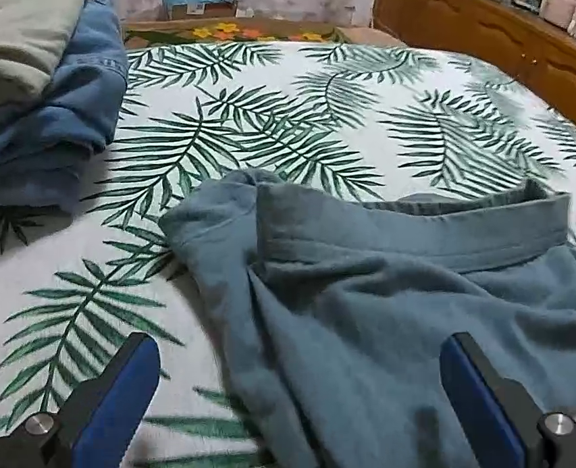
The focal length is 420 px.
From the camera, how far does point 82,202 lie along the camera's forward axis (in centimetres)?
20.1

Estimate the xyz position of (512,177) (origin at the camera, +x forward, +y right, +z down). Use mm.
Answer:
(277, 167, -42)

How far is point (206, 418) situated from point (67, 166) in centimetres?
13.2

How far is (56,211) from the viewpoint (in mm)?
194

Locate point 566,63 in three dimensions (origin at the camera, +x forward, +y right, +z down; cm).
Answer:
(110.0, 94.0, -58.1)

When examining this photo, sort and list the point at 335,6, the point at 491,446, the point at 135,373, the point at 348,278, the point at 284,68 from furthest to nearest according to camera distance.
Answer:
the point at 335,6
the point at 284,68
the point at 348,278
the point at 135,373
the point at 491,446

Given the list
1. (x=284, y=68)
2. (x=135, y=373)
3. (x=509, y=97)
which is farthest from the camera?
(x=509, y=97)

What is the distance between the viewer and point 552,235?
18.5 cm

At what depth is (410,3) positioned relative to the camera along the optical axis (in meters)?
1.726

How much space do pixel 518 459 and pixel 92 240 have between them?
18.7 cm

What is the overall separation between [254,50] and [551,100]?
50.89 inches

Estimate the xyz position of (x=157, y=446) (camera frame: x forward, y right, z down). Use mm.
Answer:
(121, -44, 70)

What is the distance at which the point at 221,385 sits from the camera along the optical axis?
0.466 ft

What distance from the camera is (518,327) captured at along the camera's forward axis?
0.147 meters

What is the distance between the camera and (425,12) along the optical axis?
1.661m

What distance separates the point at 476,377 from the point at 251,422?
0.257ft

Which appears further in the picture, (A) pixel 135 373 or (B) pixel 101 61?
(B) pixel 101 61

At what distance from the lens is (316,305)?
13.9cm

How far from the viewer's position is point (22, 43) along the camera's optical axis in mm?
144

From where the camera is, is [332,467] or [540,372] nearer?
[332,467]

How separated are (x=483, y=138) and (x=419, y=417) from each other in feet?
0.881

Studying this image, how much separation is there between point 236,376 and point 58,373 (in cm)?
6.9

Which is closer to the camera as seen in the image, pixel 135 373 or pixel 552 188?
pixel 135 373
